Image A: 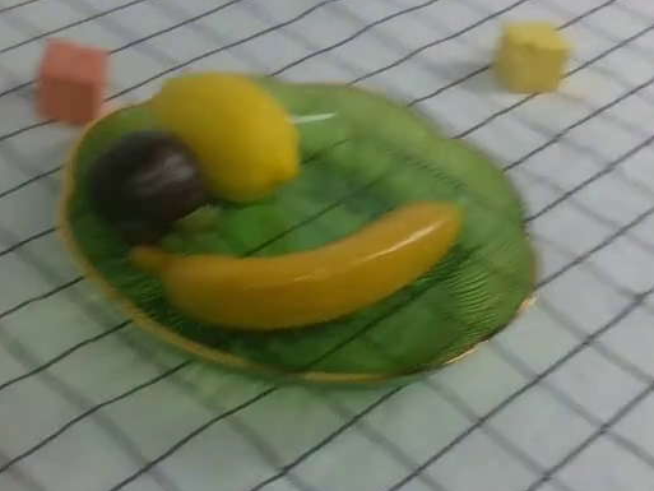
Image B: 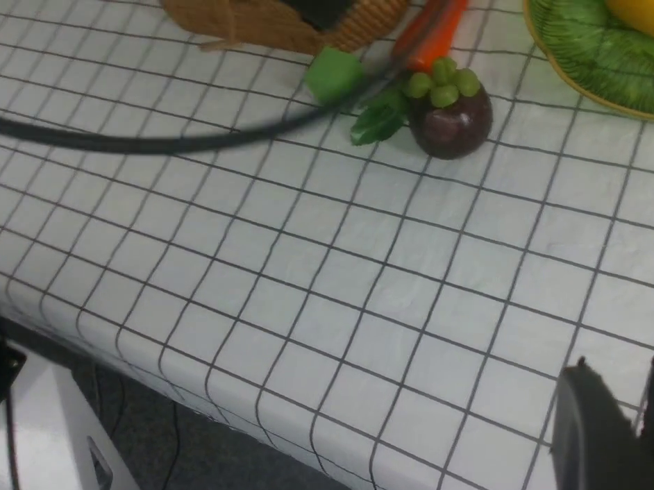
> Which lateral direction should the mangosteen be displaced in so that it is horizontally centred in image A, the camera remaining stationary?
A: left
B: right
B
